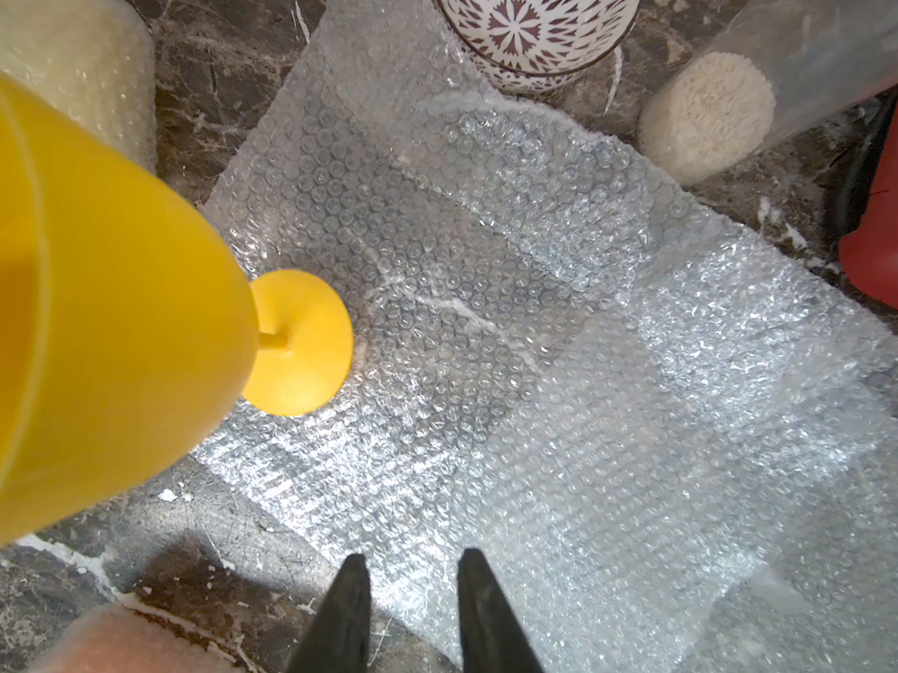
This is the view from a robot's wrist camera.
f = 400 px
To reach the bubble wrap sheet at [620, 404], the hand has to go right.
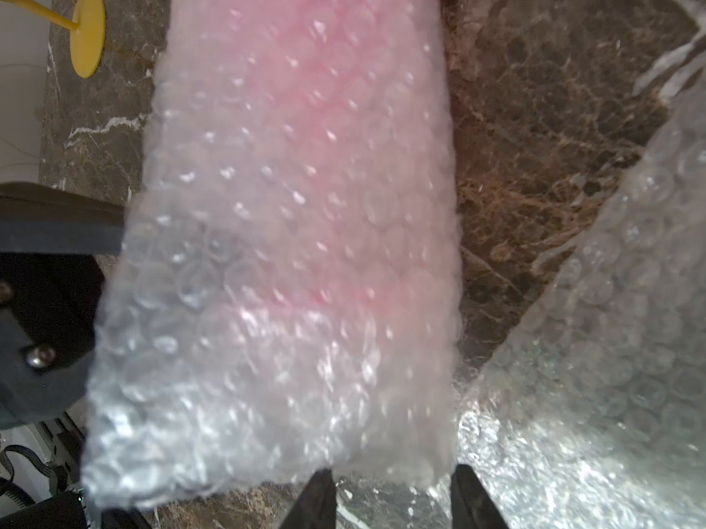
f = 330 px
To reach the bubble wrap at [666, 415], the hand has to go right.
